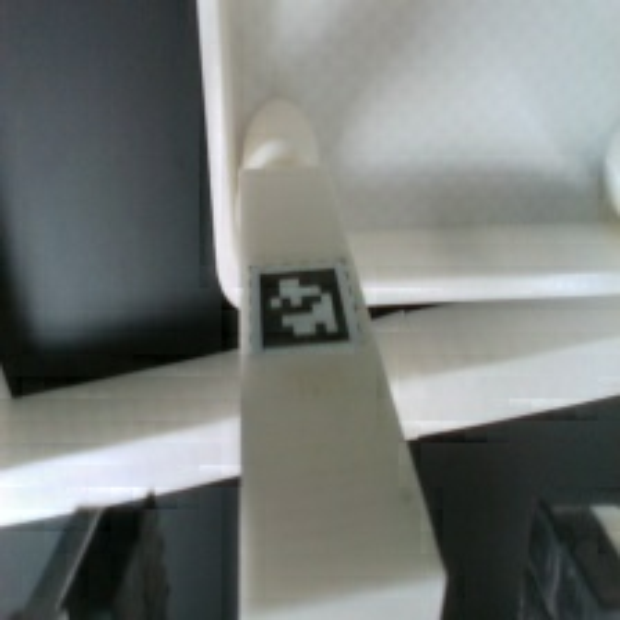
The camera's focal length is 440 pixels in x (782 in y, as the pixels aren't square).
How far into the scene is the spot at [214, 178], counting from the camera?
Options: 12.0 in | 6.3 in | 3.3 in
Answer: 6.3 in
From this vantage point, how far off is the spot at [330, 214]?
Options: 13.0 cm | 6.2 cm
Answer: 13.0 cm
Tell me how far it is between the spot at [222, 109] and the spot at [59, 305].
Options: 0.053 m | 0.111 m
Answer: 0.111 m
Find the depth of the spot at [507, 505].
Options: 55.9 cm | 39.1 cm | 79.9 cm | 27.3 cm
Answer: 27.3 cm
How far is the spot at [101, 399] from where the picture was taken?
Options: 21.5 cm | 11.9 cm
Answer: 21.5 cm
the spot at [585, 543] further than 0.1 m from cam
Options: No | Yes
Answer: No
